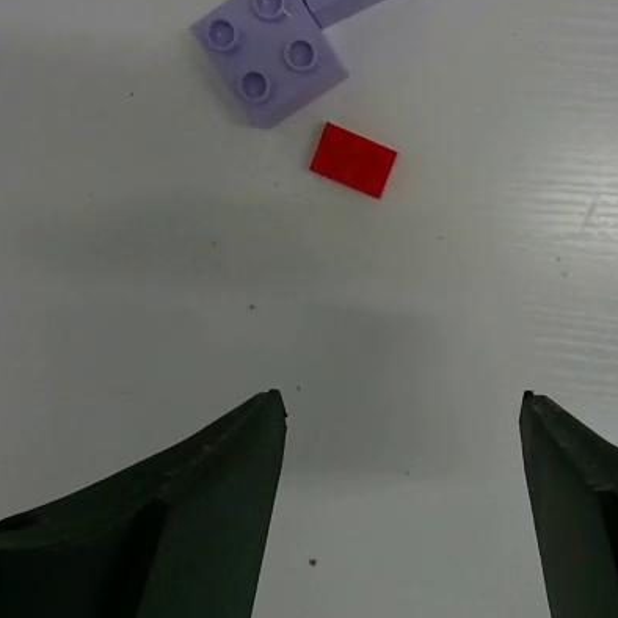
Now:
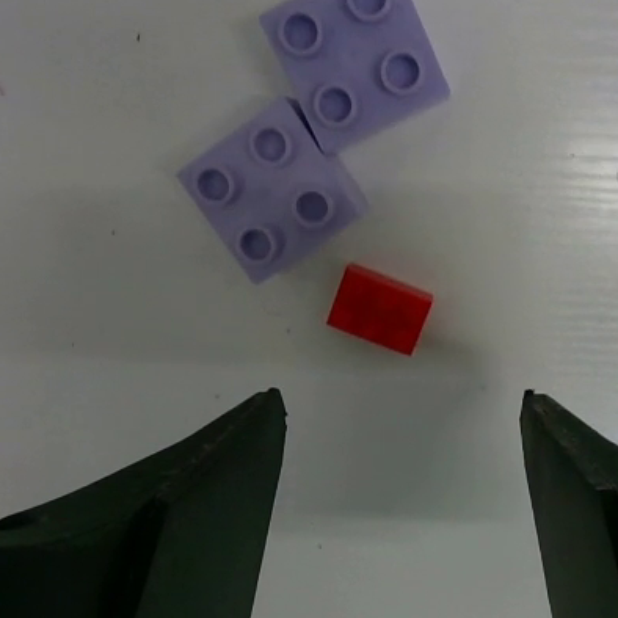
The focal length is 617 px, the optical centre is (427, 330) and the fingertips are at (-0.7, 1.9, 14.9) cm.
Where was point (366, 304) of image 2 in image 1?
[344, 151]
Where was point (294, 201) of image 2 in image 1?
[286, 49]
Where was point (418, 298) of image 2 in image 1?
[385, 148]
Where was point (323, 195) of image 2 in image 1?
[310, 43]
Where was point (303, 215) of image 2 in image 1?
[293, 61]
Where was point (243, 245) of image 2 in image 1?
[243, 85]
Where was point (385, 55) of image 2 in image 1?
out of view
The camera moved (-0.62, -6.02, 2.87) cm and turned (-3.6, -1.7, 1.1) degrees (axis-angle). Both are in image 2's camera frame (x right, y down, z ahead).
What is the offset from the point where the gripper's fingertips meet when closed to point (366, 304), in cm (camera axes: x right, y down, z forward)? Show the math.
Same point in image 1: (344, 151)
Lens distortion: small
Without the rotation = (344, 151) rotated by (3.6, 1.7, -1.1) degrees = (357, 110)
Parallax in y = 110 - 304 = -194 px
Pixels from centre = 110 - 330 = -220 px
Depth = (focal length * move down - pixels from centre * move ahead) / parallax = (617 * (-6.02) - (-220) * 2.87) / (-194) = (-3714.34 - (-631.4)) / (-194) = -3082.94 / (-194) = 15.9 cm
Right of the camera = (x - centre x) * depth / focal length = (366 - 427) * 15.9 / 617 = -1.6 cm
Down from the camera = (y - centre y) * depth / focal length = (304 - 330) * 15.9 / 617 = -0.7 cm
From the fingertips = (right, down, depth) - fingertips = (-1.6, -0.7, 15.9) - (-0.7, 1.9, 14.9) = (-0.9, -2.6, 1.0) cm
Between the fingers? no
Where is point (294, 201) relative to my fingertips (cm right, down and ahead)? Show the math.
Same point in image 1: (286, 49)
Lens distortion: small
Without the rotation = (286, 49) rotated by (3.6, 1.7, -1.1) degrees = (295, 5)
Parallax in y = 5 - 201 = -196 px
Pixels from centre = 5 - 330 = -325 px
Depth = (focal length * move down - pixels from centre * move ahead) / parallax = (617 * (-6.02) - (-325) * 2.87) / (-196) = (-3714.34 - (-932.75)) / (-196) = -2781.59 / (-196) = 14.2 cm
Right of the camera = (x - centre x) * depth / focal length = (294 - 427) * 14.2 / 617 = -3.1 cm
Down from the camera = (y - centre y) * depth / focal length = (201 - 330) * 14.2 / 617 = -3.0 cm
From the fingertips = (right, down, depth) - fingertips = (-3.1, -3.0, 14.2) - (-0.7, 1.9, 14.9) = (-2.4, -4.9, -0.7) cm
Between the fingers? no
